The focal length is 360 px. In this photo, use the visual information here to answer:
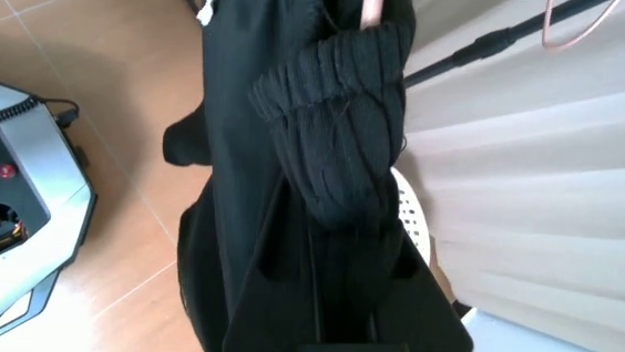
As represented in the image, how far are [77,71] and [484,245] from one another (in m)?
1.41

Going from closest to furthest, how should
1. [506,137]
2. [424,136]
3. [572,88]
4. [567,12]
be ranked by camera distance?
[567,12] < [572,88] < [506,137] < [424,136]

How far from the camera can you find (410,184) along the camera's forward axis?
1.36m

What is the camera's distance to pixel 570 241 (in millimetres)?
936

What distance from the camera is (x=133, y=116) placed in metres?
1.06

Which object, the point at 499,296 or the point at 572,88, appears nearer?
the point at 572,88

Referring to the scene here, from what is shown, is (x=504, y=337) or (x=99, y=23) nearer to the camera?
(x=99, y=23)

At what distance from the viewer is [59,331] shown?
95.3 centimetres

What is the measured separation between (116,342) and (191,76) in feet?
2.79

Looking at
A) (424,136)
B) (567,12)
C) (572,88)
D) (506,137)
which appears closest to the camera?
(567,12)

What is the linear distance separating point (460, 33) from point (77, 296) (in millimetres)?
1223

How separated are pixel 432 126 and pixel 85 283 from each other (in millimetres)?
1120

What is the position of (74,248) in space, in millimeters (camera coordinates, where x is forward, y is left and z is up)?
(771, 539, -164)

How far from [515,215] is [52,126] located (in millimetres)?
1209

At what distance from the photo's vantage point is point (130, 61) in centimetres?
106.6

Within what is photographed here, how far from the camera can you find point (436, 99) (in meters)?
1.07

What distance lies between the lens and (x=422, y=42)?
36.99 inches

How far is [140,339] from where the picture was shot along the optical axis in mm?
1046

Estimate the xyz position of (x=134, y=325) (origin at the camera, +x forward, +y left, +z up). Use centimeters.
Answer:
(104.1, 54.2, -45.7)

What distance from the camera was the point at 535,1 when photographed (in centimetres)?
67.4

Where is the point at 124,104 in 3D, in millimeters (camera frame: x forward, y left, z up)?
(1053, 570, 217)

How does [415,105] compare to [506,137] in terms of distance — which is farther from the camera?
[415,105]

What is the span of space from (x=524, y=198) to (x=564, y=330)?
0.54 meters
